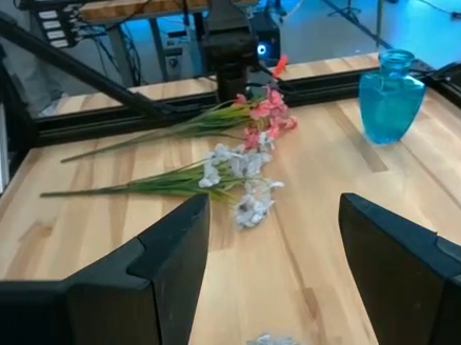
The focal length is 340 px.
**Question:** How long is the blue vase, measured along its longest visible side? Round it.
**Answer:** 13cm.

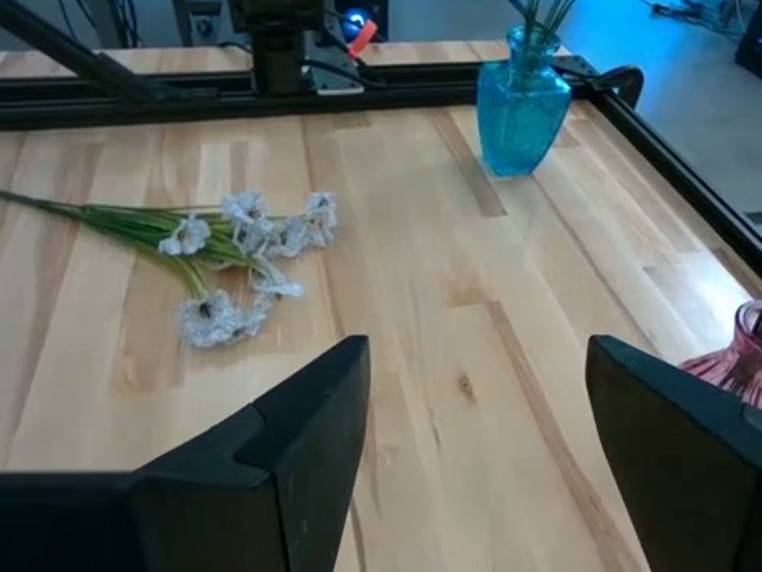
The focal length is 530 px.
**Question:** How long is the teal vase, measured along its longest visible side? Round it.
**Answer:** 13cm.

